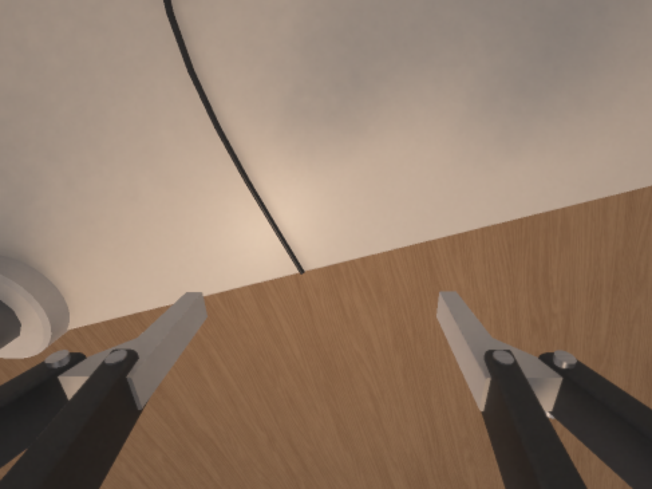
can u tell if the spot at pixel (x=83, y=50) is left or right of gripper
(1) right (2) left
(2) left
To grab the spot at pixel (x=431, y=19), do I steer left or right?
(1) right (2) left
(1) right
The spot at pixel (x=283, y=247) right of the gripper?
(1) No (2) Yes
(1) No
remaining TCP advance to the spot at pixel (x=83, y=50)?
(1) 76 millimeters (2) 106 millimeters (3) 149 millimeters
(2) 106 millimeters
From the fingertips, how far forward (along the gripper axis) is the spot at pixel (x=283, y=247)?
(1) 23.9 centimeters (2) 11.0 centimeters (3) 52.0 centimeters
(2) 11.0 centimeters
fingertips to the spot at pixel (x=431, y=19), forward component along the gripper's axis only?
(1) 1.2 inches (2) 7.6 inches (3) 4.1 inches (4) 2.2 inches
(3) 4.1 inches
